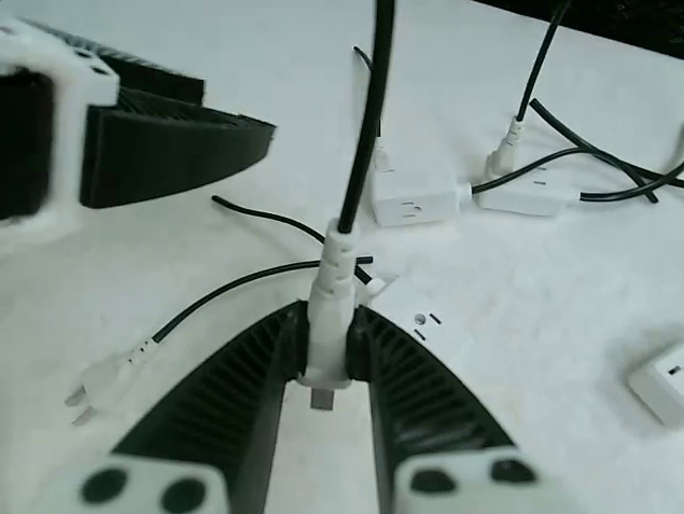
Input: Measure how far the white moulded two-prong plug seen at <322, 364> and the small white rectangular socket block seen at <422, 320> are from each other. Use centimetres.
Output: The distance is about 12.2cm.
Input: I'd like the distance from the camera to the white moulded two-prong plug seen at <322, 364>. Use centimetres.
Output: Estimated at 13.1cm.
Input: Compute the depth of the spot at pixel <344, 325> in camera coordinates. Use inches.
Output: It's about 5.0in away.
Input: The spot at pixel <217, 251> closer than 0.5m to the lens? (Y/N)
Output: Y.
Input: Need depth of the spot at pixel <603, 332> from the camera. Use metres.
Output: 0.248m or so.
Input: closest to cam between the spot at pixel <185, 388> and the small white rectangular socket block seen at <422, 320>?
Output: The spot at pixel <185, 388> is nearer the lens.
